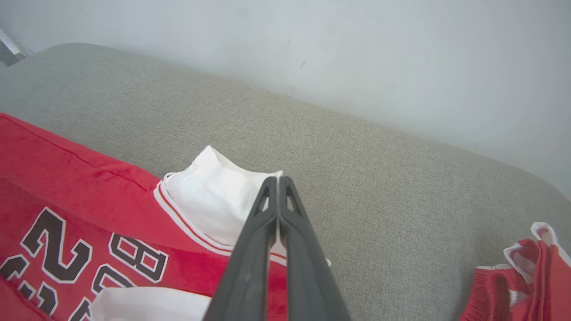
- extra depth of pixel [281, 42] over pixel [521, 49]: 12.2 cm
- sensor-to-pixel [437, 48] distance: 32.1 cm
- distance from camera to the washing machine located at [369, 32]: not found
